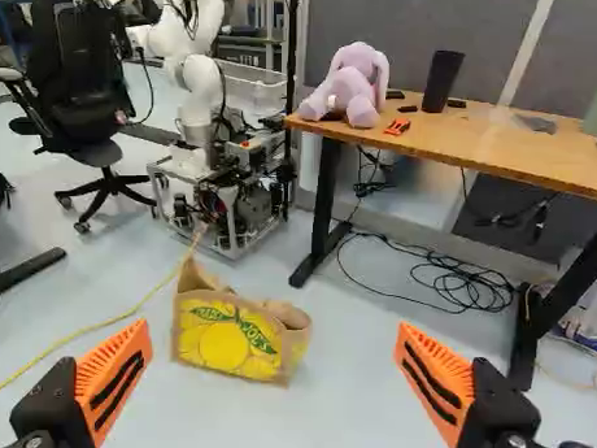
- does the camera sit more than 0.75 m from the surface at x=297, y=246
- Yes
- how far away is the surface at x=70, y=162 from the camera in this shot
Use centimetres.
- 232.3 cm
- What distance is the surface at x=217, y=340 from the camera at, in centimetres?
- 95.7 cm
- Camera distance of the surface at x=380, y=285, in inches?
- 55.8 in
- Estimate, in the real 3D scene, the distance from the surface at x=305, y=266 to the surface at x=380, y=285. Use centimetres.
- 34.9 cm
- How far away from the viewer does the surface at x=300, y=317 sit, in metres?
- 0.883 m
